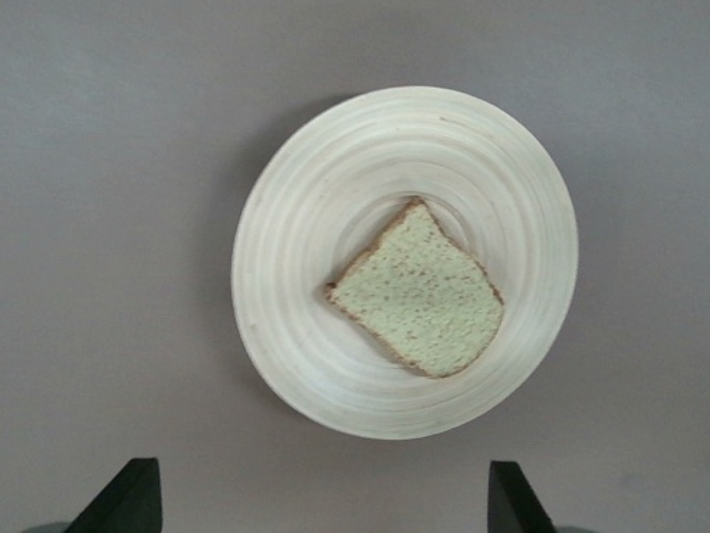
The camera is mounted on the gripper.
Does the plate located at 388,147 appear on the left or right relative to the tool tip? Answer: right
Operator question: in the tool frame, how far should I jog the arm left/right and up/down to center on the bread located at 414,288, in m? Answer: right by 0.058 metres; up by 0.030 metres
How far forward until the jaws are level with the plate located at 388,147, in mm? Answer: around 306 millimetres
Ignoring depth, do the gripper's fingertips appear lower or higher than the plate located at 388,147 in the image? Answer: lower
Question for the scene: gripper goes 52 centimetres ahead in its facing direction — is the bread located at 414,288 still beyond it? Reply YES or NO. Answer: NO
